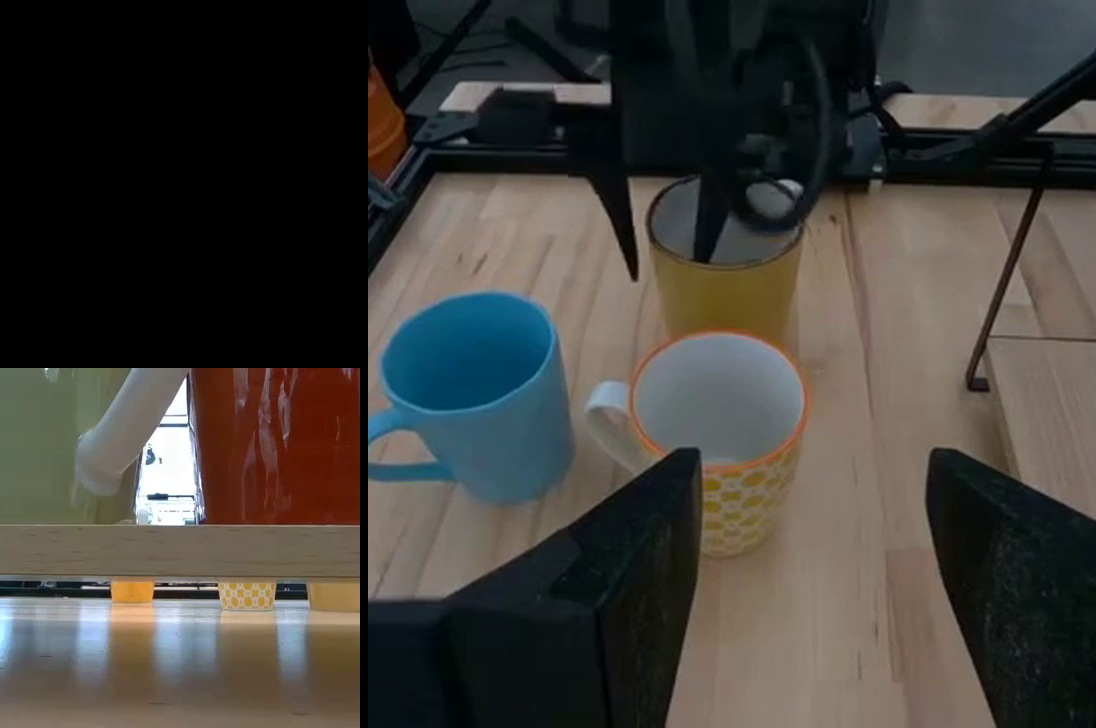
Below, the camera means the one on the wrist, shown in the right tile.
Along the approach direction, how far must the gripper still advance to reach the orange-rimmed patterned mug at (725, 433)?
214 mm.
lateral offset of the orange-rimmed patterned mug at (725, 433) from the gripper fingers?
33 mm left.
